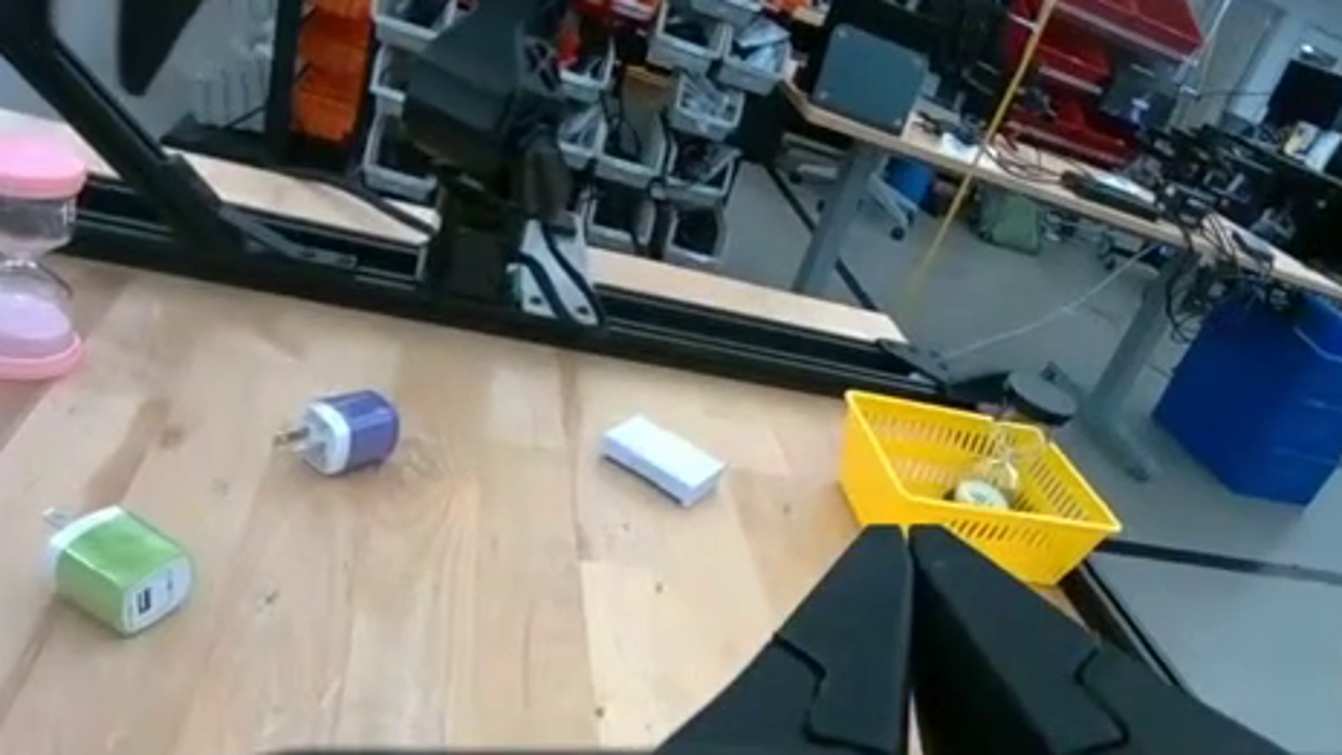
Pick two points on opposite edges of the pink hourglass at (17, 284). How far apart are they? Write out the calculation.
Physical span: about 10.8 cm
Opposite edges: (17, 134), (17, 380)
Apparent span = 380 - 134 = 246 px
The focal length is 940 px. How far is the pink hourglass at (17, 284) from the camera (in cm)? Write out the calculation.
Depth = focal length * physical span / apparent span = 940 * 10.8 / 246 = 41.3 cm
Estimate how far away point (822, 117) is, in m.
2.093
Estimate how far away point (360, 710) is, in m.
0.338
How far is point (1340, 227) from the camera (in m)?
4.419
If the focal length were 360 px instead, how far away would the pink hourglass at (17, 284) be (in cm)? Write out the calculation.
Depth = focal length * physical span / apparent span = 360 * 10.8 / 246 = 15.8 cm
